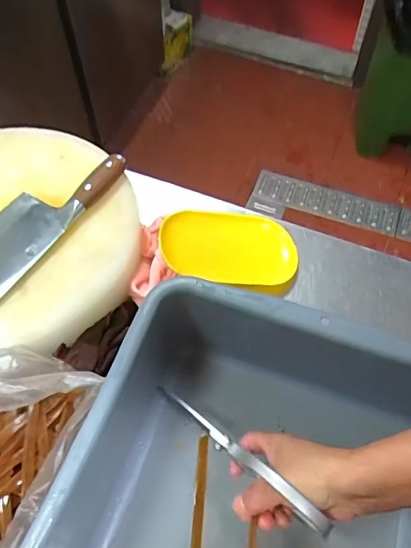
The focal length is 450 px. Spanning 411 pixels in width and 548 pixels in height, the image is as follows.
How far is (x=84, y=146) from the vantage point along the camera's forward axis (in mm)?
653

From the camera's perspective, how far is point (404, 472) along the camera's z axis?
0.338 metres

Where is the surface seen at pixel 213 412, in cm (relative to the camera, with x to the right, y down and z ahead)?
(1.1, 17.2, 55.0)

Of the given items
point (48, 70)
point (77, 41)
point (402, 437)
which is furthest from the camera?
point (48, 70)

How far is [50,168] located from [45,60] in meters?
0.717

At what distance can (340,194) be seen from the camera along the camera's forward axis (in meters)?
1.997

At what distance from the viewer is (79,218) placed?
0.586m

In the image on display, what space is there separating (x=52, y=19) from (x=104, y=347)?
2.752 feet

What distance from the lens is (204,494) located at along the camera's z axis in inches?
19.12

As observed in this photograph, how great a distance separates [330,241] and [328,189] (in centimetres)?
140.6

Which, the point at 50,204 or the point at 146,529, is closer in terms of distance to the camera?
the point at 146,529

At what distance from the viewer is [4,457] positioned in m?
0.442

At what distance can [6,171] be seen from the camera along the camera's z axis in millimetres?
613

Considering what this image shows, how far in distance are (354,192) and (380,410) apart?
1700mm

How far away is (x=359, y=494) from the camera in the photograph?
0.346 m

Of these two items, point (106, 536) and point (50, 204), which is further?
point (50, 204)

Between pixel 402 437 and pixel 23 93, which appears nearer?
pixel 402 437

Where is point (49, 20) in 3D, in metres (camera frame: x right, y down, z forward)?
(-0.347, -0.564, 1.054)

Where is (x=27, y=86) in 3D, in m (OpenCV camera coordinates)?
(-0.504, -0.528, 1.330)

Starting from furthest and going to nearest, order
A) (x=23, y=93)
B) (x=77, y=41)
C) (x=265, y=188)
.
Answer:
(x=265, y=188) > (x=23, y=93) > (x=77, y=41)

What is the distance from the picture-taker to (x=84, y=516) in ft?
1.540

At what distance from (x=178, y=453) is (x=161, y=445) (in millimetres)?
21

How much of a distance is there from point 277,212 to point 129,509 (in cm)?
169.0
